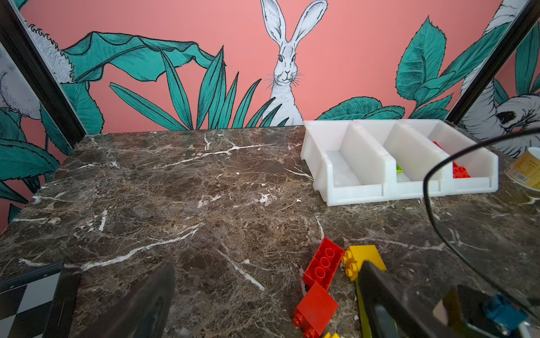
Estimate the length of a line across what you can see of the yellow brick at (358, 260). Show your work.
True span ≈ 4.8 cm
Opposite edges: (345, 265), (379, 254)
Span in pixels = √((379 − 345)² + (265 − 254)²) = 36 px
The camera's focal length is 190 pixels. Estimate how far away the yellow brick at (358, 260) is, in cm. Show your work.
Depth = focal length × true span ÷ span in pixels = 190 × 4.8 ÷ 36 = 25.3 cm
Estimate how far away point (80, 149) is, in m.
0.42
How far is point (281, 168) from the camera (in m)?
0.42
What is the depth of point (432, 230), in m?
0.33
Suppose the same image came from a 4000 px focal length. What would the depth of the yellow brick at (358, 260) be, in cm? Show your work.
Depth = focal length × true span ÷ span in pixels = 4000 × 4.8 ÷ 36 = 533.3 cm
